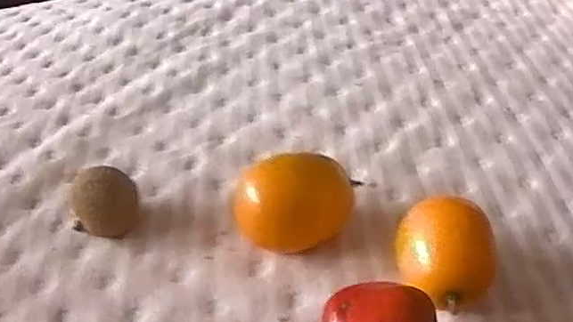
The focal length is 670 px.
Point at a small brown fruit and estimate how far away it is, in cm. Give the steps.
Pixel: (99, 196)
Opposite edges: (103, 165), (103, 237)
Apparent span = 237 - 165 = 72 px
True span ≈ 2.5 cm
Distance from the camera = focal length · true span / apparent span = 670 · 2.5 / 72 = 23.3 cm
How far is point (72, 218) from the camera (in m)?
0.23
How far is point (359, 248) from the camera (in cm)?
22.0
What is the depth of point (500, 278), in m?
0.21
